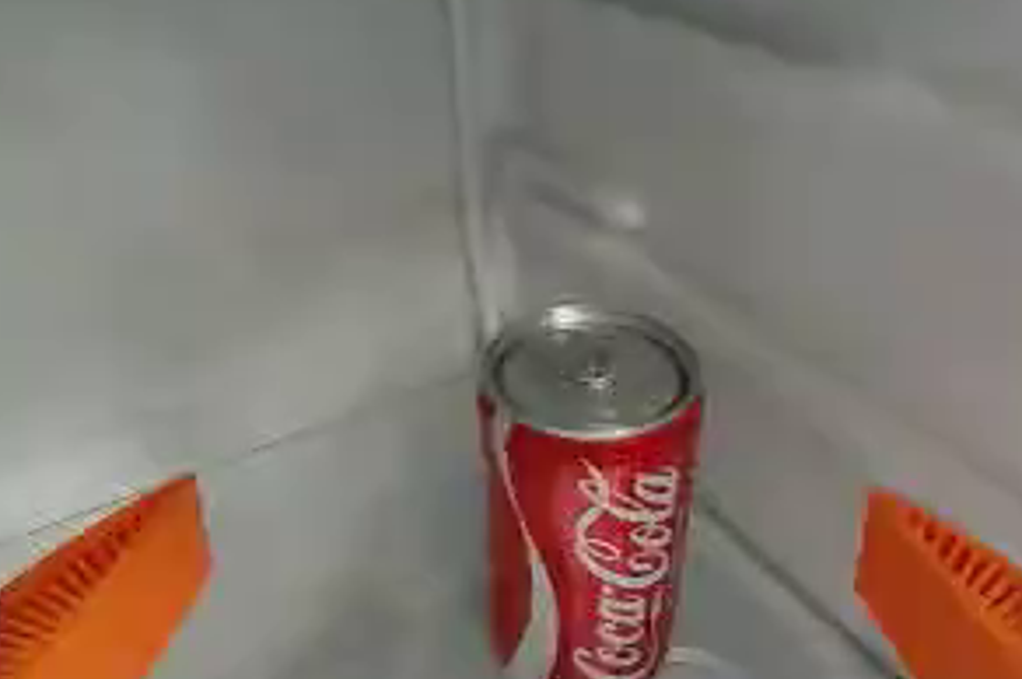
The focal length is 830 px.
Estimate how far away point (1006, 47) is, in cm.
16.6
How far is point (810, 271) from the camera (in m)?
0.23
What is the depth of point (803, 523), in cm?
26.1
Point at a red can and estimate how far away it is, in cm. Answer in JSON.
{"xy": [593, 404], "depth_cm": 19.6}
